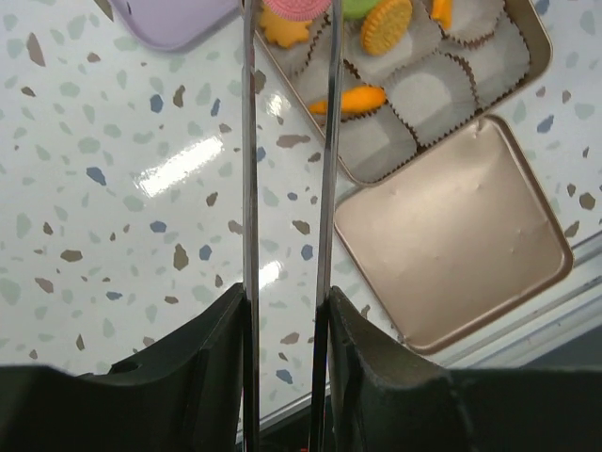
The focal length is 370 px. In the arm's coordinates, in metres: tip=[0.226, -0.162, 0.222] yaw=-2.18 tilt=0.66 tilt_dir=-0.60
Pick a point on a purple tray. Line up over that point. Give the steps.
Purple tray: at (166, 24)
Where the gripper would land: (297, 215)
Gap right in the picture ≈ -0.115 m
Gap up in the picture ≈ 0.170 m
Picture right, in the arm's axes = (cos(yaw), sin(yaw)) = (cos(-2.18), sin(-2.18)) = (-0.572, -0.820)
Picture up, in the arm's axes = (-sin(yaw), cos(yaw)) = (0.820, -0.572)
Move = gap right * picture right + gap up * picture up = -0.115 * (-0.572, -0.820) + 0.170 * (0.820, -0.572) = (0.205, -0.003) m
Target = tip + move = (0.226, -0.162) + (0.205, -0.003) = (0.431, -0.165) m
Distance to move = sqrt(0.205^2 + (-0.003)^2) = 0.205 m
Lined up before moving (within 0.02 m)? 0.205 >= 0.02, so no
